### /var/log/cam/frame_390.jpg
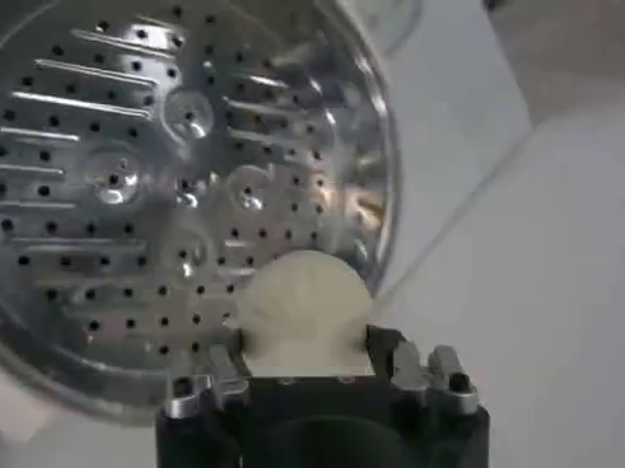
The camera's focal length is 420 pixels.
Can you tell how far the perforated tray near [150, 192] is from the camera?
Approx. 29.6 centimeters

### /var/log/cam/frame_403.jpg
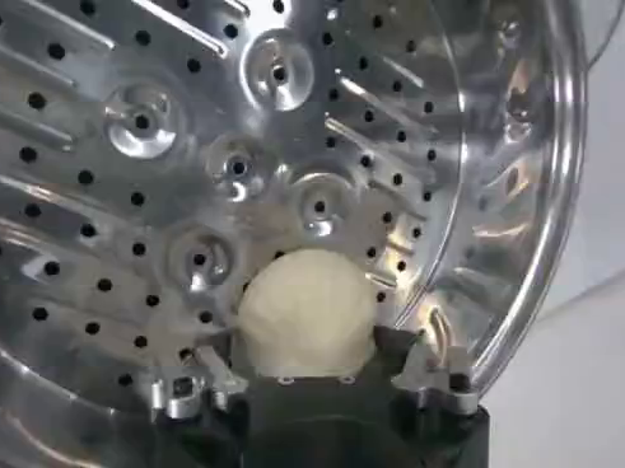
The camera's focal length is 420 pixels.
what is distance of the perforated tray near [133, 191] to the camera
Approx. 19.6 centimeters

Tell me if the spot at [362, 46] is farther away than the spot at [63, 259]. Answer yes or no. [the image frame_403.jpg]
Yes

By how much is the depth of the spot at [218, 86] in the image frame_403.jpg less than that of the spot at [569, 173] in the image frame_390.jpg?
39.1 centimeters

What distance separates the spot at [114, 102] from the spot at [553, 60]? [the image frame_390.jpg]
Approx. 87.2 centimeters

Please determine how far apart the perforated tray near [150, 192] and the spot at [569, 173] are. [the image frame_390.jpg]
Approx. 55.9 centimeters

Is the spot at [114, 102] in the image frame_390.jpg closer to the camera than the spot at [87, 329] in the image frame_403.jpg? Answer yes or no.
No

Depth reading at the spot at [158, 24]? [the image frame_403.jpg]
Approx. 18.5 centimeters

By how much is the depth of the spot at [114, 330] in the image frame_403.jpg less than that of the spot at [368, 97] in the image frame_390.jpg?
10.3 centimeters

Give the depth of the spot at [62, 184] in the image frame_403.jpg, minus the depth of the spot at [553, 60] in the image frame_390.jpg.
-66.5 centimeters

